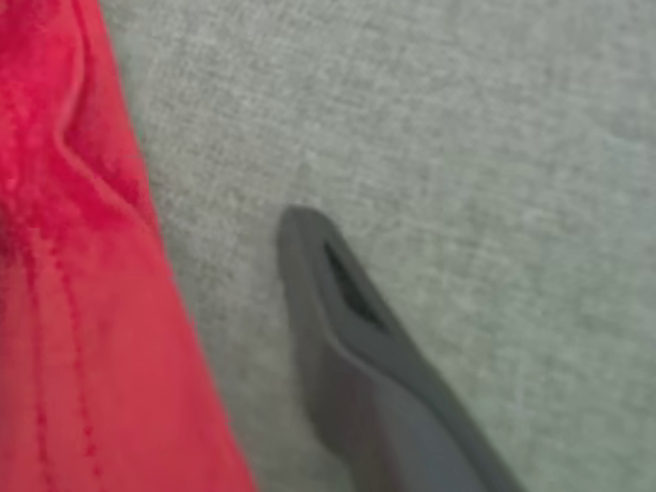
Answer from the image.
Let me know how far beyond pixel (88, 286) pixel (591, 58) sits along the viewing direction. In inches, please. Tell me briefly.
1.1 inches.
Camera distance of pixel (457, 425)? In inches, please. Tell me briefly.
I'd say 3.0 inches.
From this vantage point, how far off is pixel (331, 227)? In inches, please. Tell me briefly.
Roughly 3.8 inches.
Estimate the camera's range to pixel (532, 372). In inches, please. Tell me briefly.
3.9 inches from the camera.
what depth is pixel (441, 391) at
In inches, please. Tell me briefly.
I'd say 3.2 inches.
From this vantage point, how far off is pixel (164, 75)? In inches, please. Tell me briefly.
Roughly 4.0 inches.
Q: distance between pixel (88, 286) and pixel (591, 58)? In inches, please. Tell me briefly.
The distance is about 3.1 inches.
